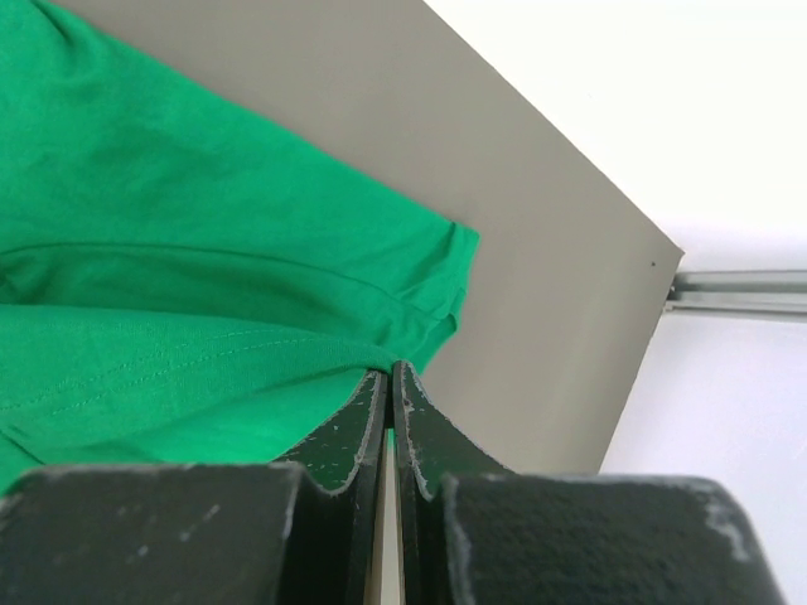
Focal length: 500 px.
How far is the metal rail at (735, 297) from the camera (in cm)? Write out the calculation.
Physical size: about 3.7 cm
Opposite edges: (735, 271), (735, 315)
Apparent size = 315 - 271 = 44 px
Distance = focal length * physical size / apparent size = 500 * 3.7 / 44 = 42.0 cm
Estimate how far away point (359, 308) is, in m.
0.277
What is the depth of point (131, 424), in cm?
18.3
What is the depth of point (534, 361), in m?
0.351
